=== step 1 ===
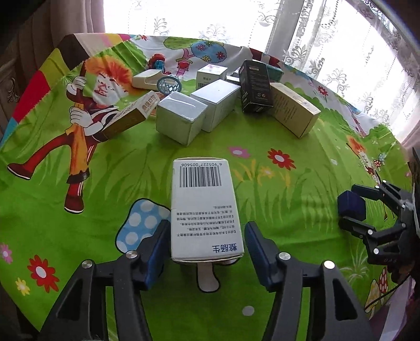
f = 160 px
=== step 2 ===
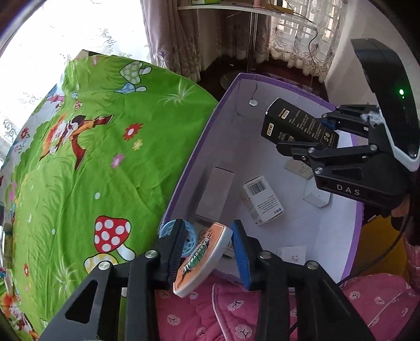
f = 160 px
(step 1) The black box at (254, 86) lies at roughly 0.19 m from the camera.
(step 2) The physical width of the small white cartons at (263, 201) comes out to 0.05 m.
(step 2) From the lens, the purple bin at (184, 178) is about 0.18 m away.
